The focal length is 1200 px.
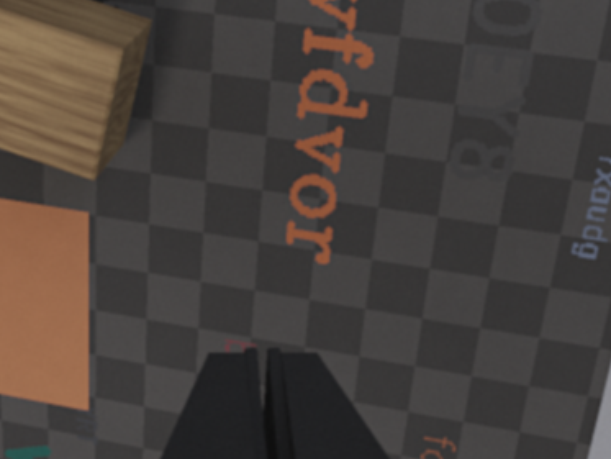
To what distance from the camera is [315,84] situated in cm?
29.2

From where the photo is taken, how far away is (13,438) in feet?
1.18

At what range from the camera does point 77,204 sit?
318mm

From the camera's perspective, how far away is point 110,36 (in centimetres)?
27.4

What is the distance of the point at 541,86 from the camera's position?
28.3 centimetres

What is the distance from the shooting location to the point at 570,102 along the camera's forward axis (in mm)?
283

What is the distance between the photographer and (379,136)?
11.61 inches
